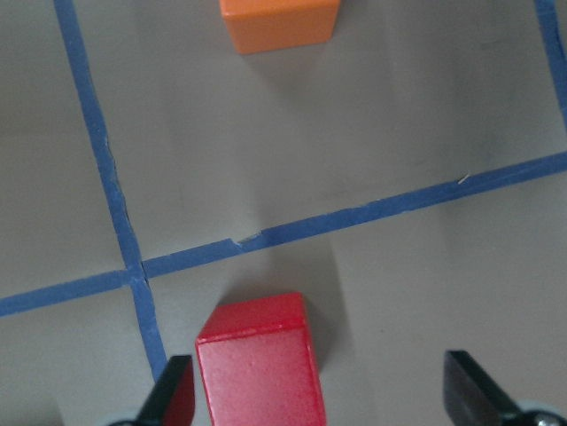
### In the gripper's own coordinates, how far up or down is the orange block seen at (278,22) from its approach axis? [centimeters]
up: 13.7 cm

### Horizontal alignment with the orange block seen at (278,22) requires moving which way, left or right?
left

### Should you shift left or right to be lined up with the red block seen at (256,360)?
left

